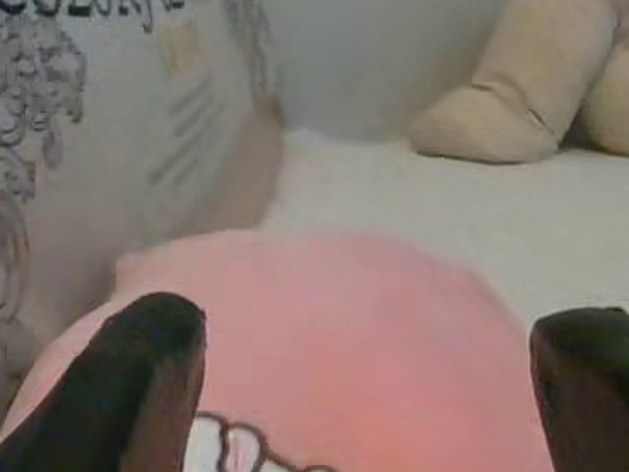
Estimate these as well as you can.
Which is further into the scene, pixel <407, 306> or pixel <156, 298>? pixel <407, 306>
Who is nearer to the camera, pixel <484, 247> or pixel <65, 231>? pixel <65, 231>
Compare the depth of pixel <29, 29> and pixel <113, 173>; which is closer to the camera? pixel <29, 29>
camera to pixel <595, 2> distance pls 116.3 cm
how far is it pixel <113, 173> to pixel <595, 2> 95.2 cm
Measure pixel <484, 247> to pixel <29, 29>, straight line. 56.1 cm
